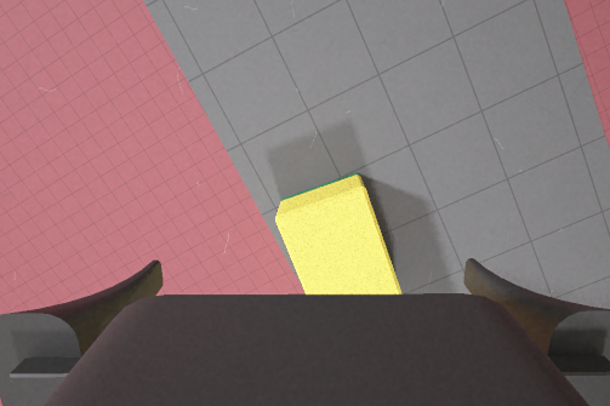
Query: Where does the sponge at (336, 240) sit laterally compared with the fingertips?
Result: 1.4 cm to the right
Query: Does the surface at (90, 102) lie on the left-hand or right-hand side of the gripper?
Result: left
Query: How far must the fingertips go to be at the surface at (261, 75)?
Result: 15.7 cm
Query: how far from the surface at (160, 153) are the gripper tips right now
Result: 17.4 cm
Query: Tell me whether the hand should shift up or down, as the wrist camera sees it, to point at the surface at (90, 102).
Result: up
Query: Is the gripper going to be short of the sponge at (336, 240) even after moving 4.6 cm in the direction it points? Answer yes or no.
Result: yes
